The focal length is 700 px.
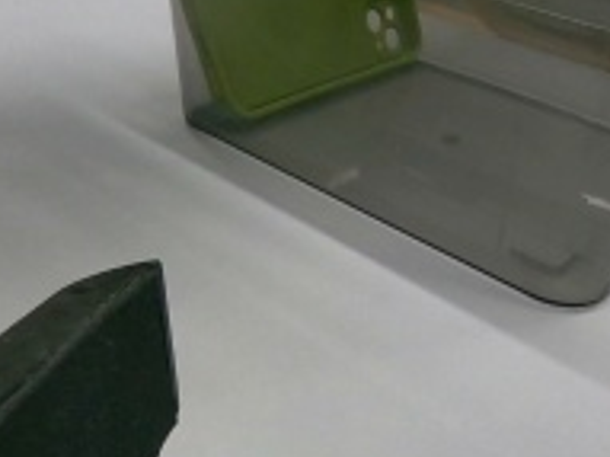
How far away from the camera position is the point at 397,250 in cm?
26.3

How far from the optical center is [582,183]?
0.210 m

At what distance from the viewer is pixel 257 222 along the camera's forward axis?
280 mm

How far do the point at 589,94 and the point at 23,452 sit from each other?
0.588ft

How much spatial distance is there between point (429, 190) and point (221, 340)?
91 millimetres

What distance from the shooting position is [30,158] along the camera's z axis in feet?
1.055

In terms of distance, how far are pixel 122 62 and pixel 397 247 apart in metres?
0.231

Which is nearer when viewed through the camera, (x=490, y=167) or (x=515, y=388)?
(x=515, y=388)

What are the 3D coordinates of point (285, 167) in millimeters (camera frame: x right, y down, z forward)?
(-7, -26, 308)

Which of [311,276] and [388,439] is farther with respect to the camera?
[311,276]

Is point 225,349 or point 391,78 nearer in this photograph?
point 225,349

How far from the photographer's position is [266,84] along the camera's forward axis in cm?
29.5

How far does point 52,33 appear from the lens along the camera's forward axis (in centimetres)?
45.7

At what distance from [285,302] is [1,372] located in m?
0.170

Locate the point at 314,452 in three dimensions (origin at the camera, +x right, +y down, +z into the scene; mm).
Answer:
(3, 59, 185)

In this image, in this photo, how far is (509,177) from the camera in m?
0.225

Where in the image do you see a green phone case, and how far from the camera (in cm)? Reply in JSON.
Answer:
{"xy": [292, 11], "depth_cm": 26.7}

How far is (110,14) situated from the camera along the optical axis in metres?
0.494
